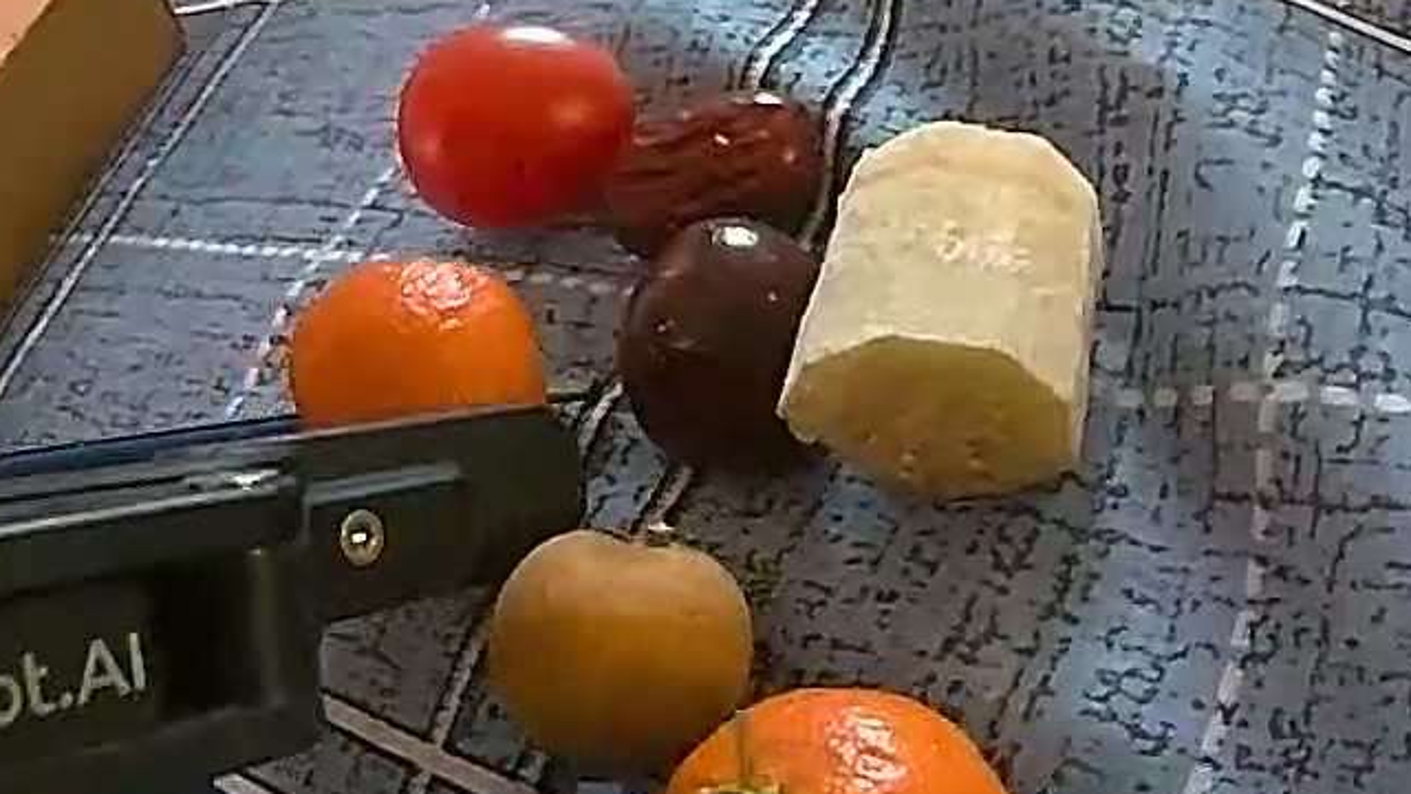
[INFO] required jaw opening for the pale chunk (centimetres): 2.9
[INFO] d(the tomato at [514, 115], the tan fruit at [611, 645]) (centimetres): 8.7
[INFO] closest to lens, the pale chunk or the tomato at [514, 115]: pale chunk
